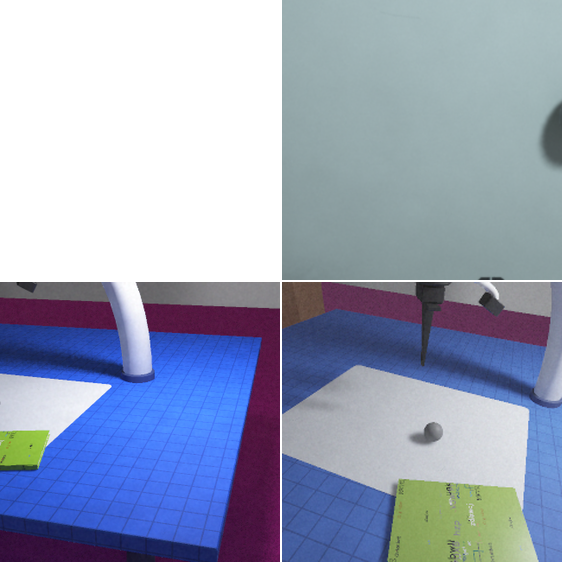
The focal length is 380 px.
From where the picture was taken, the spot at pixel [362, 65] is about 10.5 inches away.
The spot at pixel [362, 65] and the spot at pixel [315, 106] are 1.9 inches apart.
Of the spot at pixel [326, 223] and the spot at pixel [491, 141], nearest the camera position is the spot at pixel [491, 141].
